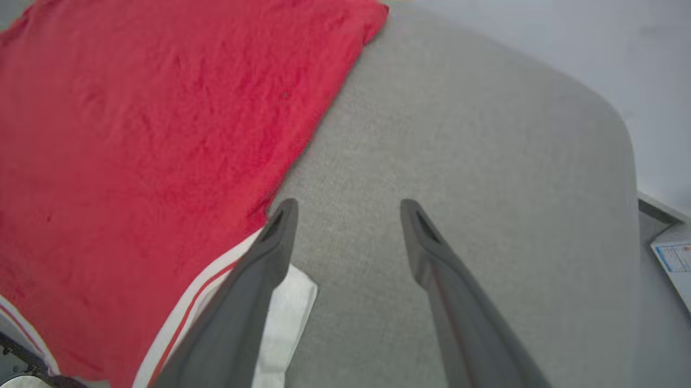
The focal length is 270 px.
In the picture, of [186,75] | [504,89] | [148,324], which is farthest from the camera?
[504,89]

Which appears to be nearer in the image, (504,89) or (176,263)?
(176,263)

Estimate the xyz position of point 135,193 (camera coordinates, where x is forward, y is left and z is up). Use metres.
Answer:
(0.202, 0.163, -0.002)

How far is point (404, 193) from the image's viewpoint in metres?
0.23

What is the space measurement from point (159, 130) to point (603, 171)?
44.8cm

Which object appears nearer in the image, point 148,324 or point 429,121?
point 148,324

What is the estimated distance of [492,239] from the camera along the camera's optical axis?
23.0cm

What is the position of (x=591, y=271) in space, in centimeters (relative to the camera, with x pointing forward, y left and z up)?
(23.6, -23.2, -7.7)

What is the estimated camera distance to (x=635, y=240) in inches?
10.13

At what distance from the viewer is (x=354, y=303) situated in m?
0.20

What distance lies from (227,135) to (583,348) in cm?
35.7

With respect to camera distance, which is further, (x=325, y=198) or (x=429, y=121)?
(x=429, y=121)

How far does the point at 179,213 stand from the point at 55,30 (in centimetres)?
22.8

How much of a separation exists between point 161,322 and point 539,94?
0.43 meters

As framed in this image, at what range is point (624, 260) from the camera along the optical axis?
0.25 m

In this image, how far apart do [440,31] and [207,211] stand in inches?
12.62

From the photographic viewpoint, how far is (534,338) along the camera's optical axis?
209mm

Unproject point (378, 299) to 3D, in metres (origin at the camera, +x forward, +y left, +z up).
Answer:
(0.204, -0.027, -0.085)

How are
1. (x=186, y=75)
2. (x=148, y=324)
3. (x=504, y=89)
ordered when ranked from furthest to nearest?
1. (x=504, y=89)
2. (x=186, y=75)
3. (x=148, y=324)

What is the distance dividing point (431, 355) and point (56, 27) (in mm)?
449

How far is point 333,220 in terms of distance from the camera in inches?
8.51

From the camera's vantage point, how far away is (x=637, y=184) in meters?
0.29

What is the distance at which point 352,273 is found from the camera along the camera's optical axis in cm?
20.7
